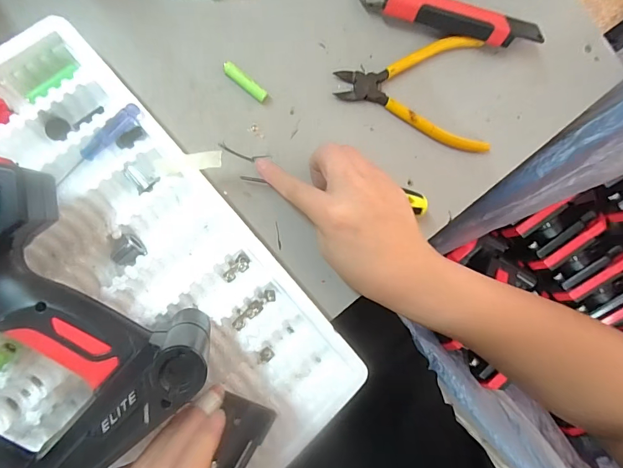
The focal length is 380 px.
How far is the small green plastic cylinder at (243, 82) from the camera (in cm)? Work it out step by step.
Opposite edges: (223, 64), (267, 101)
Physical size parallel to the image plane: about 4.8 cm
Size in pixels = sqrt((267 - 223)^2 + (101 - 64)^2) = 57 px
Depth = focal length * physical size / size in pixels = 380 * 4.8 / 57 = 32.0 cm
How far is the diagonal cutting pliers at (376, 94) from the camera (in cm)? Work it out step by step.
Opposite edges: (334, 74), (489, 150)
Physical size parallel to the image plane: about 15.6 cm
Size in pixels = sqrt((489 - 334)^2 + (150 - 74)^2) = 173 px
Depth = focal length * physical size / size in pixels = 380 * 15.6 / 173 = 34.3 cm
